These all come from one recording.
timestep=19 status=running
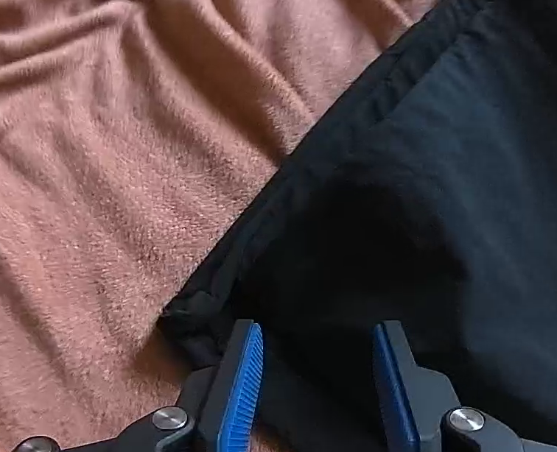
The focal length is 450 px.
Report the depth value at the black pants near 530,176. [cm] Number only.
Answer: 16.1
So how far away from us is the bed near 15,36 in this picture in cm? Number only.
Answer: 16.4
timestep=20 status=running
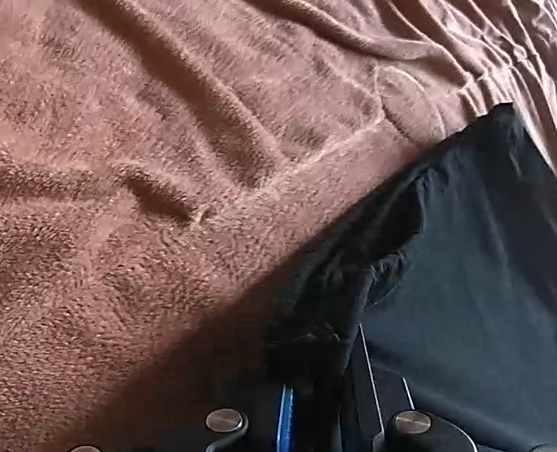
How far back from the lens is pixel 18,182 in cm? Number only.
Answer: 10.9
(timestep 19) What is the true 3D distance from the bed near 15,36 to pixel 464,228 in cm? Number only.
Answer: 20.0
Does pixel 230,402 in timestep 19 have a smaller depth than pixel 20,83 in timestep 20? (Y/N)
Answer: Y
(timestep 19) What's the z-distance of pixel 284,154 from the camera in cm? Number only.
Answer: 16.1
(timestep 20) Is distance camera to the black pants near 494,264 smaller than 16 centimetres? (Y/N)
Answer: N
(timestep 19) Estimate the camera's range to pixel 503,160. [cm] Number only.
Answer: 16.0
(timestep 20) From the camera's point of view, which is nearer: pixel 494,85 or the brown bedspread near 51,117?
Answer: brown bedspread near 51,117
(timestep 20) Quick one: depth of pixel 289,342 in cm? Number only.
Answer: 11.4
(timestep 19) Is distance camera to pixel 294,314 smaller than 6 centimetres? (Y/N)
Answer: N
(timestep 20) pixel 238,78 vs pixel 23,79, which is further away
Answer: pixel 238,78
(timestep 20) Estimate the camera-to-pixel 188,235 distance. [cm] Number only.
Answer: 14.0
